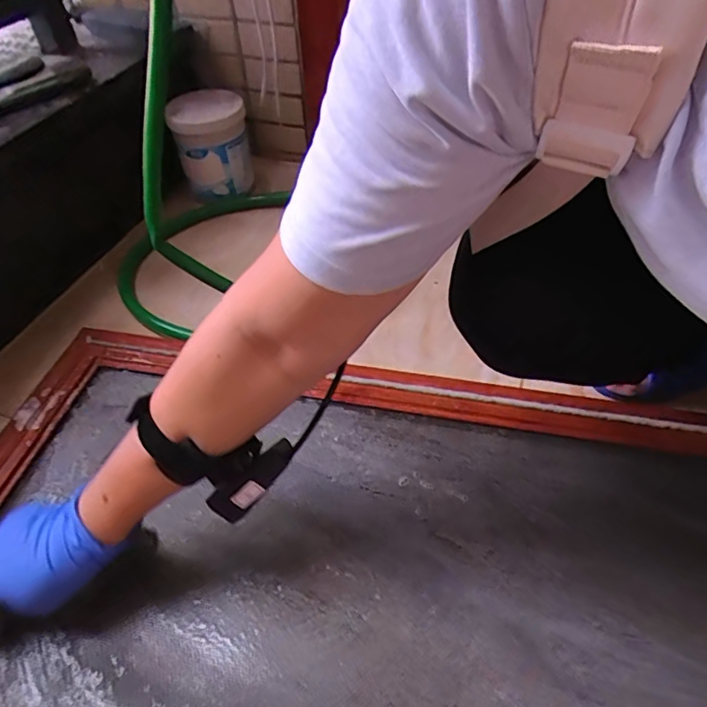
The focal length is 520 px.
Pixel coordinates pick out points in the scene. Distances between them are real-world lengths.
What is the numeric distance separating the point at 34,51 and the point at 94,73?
0.191 meters

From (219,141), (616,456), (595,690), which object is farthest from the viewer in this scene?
(219,141)

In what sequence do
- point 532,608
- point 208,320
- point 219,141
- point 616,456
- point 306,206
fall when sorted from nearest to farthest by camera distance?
point 306,206
point 208,320
point 532,608
point 616,456
point 219,141

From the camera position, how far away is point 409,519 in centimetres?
48.0

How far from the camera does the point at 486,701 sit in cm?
38.8

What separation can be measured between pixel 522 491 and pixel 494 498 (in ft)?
0.091

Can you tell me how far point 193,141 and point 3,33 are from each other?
0.284 m

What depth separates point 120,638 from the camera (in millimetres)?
431

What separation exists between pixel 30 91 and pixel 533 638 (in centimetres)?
81.7

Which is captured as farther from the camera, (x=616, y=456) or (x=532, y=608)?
(x=616, y=456)

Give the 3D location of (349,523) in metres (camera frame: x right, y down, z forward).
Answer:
(-0.004, 0.156, 0.481)

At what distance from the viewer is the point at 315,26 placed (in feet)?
2.100

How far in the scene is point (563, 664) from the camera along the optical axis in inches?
15.75

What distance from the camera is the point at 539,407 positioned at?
1.754ft

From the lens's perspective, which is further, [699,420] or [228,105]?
[228,105]

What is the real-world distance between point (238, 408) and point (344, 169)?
0.174 meters

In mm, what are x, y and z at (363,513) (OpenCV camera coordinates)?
(9, 150, 488)

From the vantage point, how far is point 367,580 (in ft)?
1.474

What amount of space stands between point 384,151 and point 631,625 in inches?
16.40

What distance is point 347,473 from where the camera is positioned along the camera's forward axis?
1.693ft

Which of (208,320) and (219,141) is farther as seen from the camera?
(219,141)

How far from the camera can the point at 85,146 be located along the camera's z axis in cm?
69.2

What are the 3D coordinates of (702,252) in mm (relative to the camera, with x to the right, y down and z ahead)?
(128, -37, 192)
